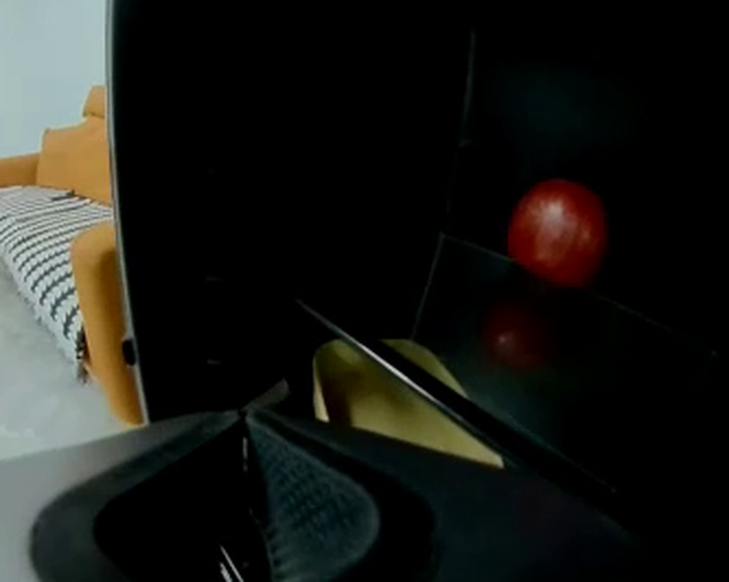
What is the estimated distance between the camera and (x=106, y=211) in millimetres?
844

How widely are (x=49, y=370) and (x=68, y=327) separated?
0.471 m

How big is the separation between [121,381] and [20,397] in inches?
20.34

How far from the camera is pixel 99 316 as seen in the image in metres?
0.378

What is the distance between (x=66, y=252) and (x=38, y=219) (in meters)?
0.369

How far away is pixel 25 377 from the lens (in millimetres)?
604

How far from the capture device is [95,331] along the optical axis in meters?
0.392

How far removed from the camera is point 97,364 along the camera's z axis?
430 mm

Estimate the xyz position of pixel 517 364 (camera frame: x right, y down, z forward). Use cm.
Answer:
(12.7, 6.0, 28.2)

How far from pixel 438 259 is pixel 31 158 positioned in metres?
1.908

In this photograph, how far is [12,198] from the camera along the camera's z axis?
807 millimetres

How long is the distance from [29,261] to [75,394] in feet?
1.271

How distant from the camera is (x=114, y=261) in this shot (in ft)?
1.192

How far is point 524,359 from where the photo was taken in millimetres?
278

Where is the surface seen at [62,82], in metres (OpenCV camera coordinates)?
(-1.527, -1.123, 1.024)

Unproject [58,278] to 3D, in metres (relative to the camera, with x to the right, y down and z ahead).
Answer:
(-0.626, -0.005, 0.488)

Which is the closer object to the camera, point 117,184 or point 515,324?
point 117,184

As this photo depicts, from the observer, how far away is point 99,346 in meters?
0.406

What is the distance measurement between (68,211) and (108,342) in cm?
79.7
